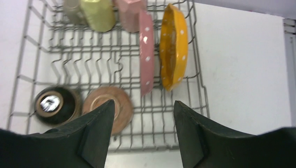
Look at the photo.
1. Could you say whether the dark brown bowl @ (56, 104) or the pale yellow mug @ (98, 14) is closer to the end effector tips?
dark brown bowl
